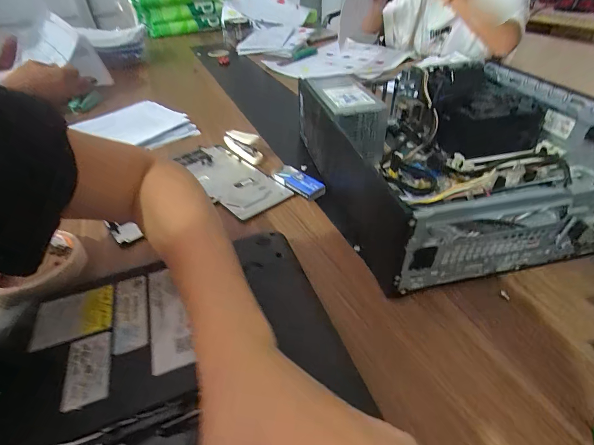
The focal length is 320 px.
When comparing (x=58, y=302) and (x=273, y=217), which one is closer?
(x=58, y=302)

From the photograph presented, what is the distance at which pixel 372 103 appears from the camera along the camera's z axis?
0.412m

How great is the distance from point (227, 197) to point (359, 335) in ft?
0.810

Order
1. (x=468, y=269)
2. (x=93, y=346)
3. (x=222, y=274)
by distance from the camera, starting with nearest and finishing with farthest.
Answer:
(x=222, y=274)
(x=93, y=346)
(x=468, y=269)

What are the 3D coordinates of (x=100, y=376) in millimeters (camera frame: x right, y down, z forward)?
(-134, 105, 215)

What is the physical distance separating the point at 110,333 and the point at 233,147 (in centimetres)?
35.6

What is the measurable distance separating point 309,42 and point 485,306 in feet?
3.763

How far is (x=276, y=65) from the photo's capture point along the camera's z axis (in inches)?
39.56

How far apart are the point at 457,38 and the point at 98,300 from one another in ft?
3.619

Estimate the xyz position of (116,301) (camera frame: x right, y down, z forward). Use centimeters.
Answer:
(-14.9, 6.5, 26.0)

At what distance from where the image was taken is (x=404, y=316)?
28.5 centimetres

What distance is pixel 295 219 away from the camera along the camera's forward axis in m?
0.391

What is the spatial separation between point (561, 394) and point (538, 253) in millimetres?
124

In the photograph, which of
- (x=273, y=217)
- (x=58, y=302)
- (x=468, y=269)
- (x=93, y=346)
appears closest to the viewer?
(x=93, y=346)

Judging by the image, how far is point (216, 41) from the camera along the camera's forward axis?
4.696 ft

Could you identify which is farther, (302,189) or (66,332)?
(302,189)

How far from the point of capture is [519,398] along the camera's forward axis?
9.08 inches

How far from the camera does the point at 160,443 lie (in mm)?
185

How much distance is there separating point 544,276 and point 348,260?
19.2cm

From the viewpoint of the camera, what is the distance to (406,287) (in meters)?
0.291

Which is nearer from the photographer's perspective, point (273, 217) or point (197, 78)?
point (273, 217)

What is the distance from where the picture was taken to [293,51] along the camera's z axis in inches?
40.77

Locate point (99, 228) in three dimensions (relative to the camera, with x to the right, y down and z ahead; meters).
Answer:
(-0.239, 0.008, 0.381)
